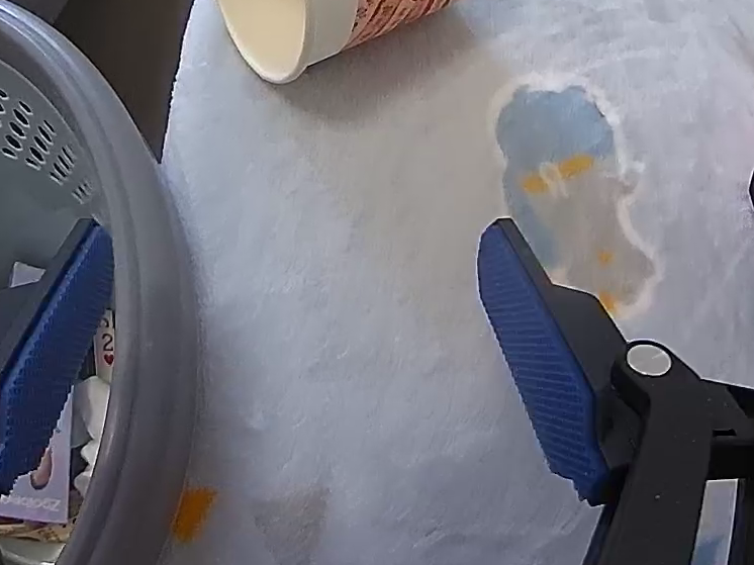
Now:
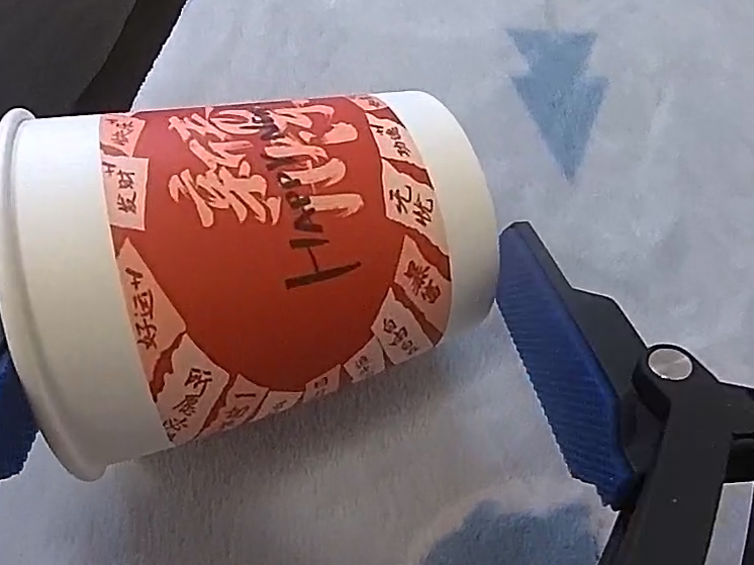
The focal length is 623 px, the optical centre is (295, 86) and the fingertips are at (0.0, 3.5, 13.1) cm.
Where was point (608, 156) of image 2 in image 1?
out of view
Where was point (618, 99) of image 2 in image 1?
out of view
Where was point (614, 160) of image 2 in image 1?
out of view
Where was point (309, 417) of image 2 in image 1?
[397, 45]
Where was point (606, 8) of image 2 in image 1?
out of view
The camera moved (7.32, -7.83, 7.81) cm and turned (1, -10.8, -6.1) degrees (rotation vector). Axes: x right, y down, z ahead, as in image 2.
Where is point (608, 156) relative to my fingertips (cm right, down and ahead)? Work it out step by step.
Match in image 1: out of view, so can't triangulate
Depth by eye ≈ 16.1 cm
Right of the camera ≈ 8.9 cm
Down from the camera ≈ 2.0 cm
Offset = (right, down, depth) - fingertips = (8.9, 2.0, 16.1) - (0.0, 3.5, 13.1) = (8.9, -1.5, 3.0) cm
Would the fingertips close on that exact spot? no
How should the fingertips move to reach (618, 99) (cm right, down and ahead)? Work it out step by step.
Match in image 1: out of view, so can't triangulate
Depth by eye ≈ 17.3 cm
Right of the camera ≈ 9.9 cm
Down from the camera ≈ 0.4 cm
Offset = (right, down, depth) - fingertips = (9.9, 0.4, 17.3) - (0.0, 3.5, 13.1) = (9.9, -3.1, 4.2) cm
Would the fingertips close on that exact spot? no
